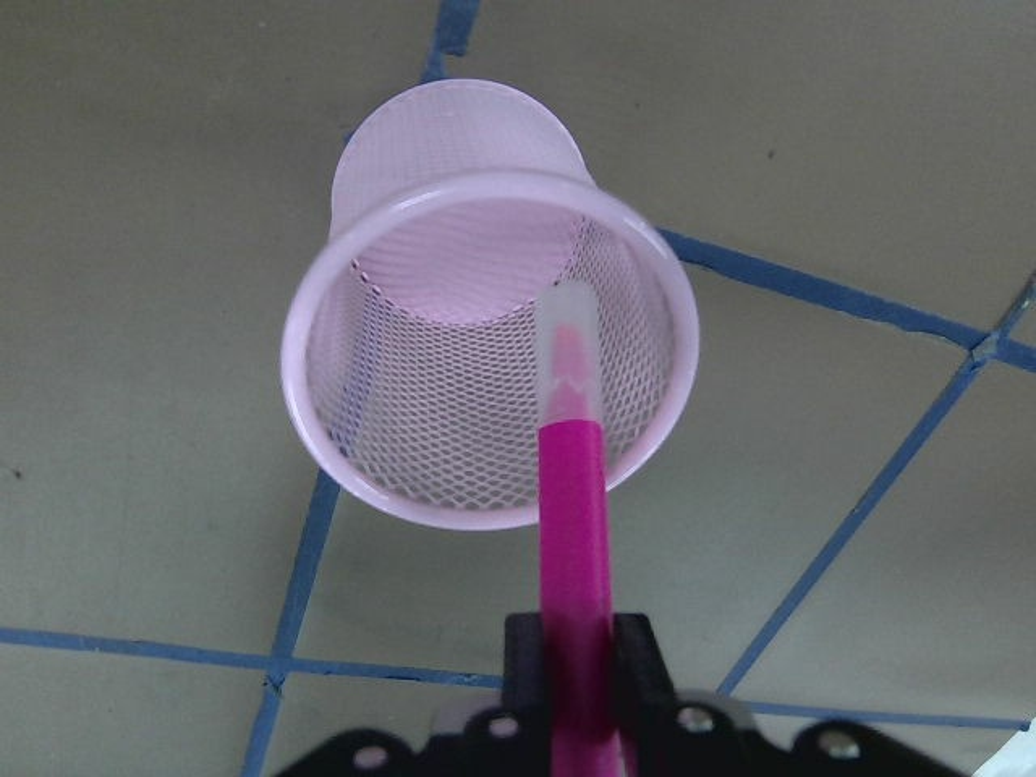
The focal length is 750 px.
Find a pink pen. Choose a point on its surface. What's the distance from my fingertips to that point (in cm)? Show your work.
Where the fingertips would meet: at (576, 659), depth ≈ 16.0 cm
Pink pen: at (575, 486), depth ≈ 15.4 cm
Forward = object depth - fingertip depth = 15.4 - 16.0 = -0.6 cm
Right of the fingertips ≈ -0.1 cm
Down from the fingertips ≈ -3.8 cm
Total distance = sqrt(forward^2 + right^2 + down^2) = sqrt((-0.6)^2 + (-0.1)^2 + (-3.8)^2) = 3.8 cm
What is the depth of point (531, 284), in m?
0.254
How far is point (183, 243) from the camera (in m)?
0.236
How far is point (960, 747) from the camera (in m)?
0.498
